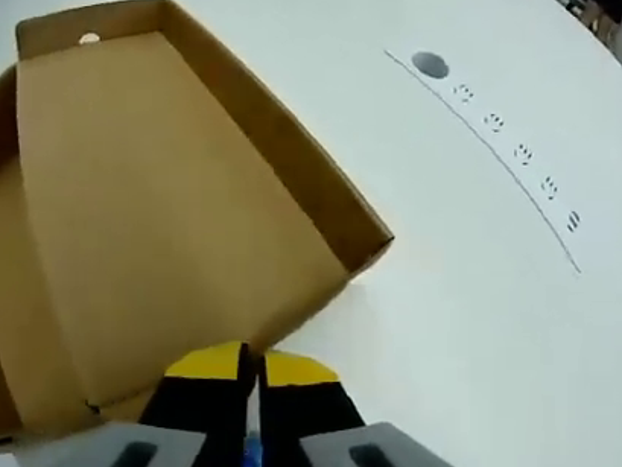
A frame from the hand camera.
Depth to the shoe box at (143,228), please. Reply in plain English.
14.5 cm, roughly.
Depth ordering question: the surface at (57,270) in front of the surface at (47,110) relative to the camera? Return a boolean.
true
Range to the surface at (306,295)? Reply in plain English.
16.1 cm from the camera.
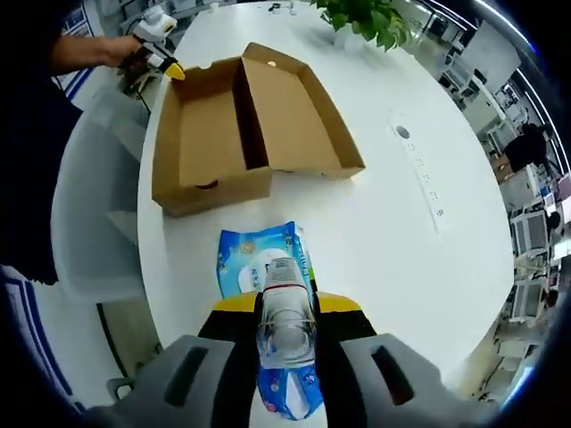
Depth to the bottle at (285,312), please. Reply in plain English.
8.0 cm, roughly.
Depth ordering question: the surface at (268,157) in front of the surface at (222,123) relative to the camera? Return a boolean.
true
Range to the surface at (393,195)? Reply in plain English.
31.5 cm from the camera.
